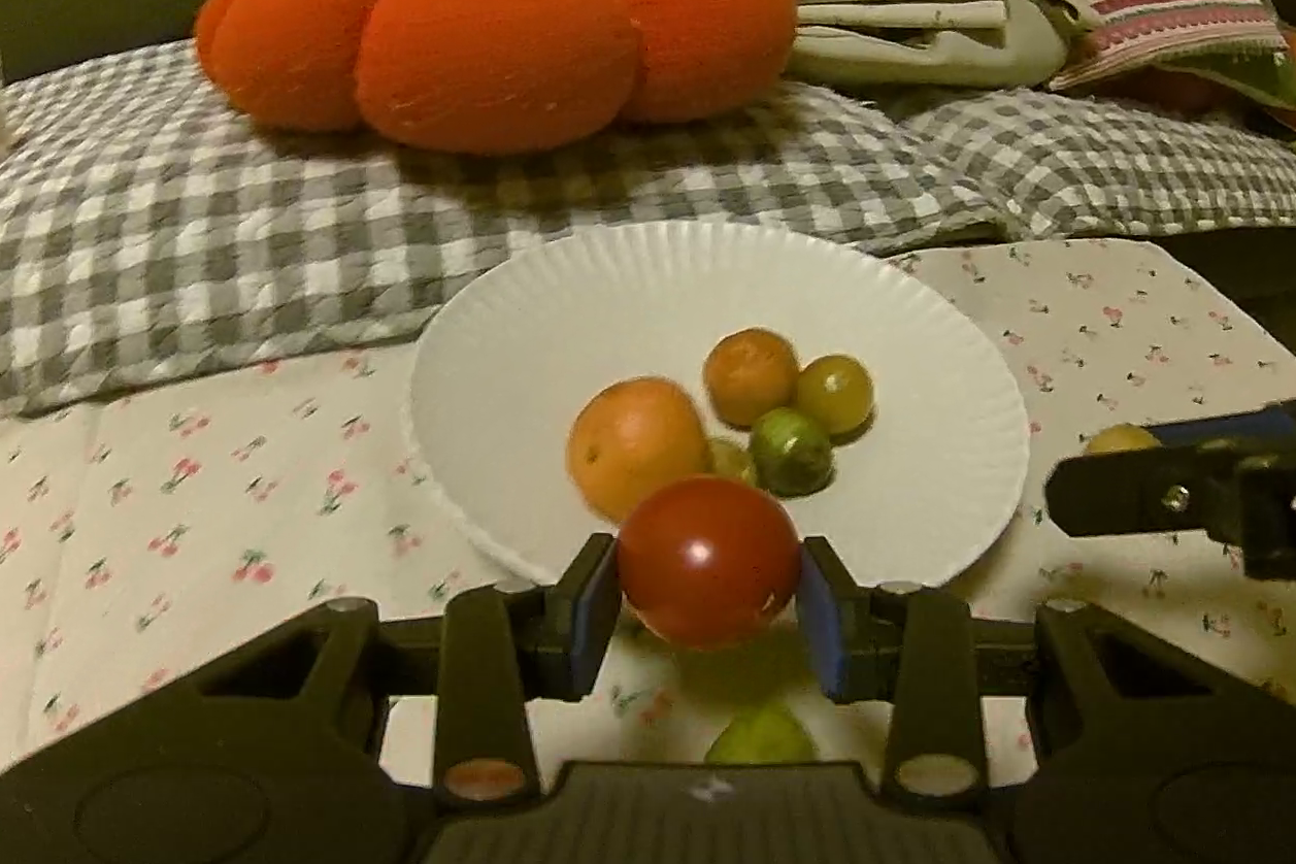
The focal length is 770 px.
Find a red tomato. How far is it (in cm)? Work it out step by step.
Position in the image: (710, 552)
Edges: (638, 613), (781, 506)
Span in pixels = √((781 − 638)² + (613 − 506)²) = 179 px
Actual span ≈ 3.4 cm
Distance from the camera = focal length × actual span / span in pixels = 770 × 3.4 / 179 = 14.6 cm
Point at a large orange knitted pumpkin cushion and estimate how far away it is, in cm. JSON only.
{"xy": [482, 39], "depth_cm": 29.1}
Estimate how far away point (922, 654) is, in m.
0.09
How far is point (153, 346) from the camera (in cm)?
26.7
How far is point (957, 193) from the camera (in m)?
0.41
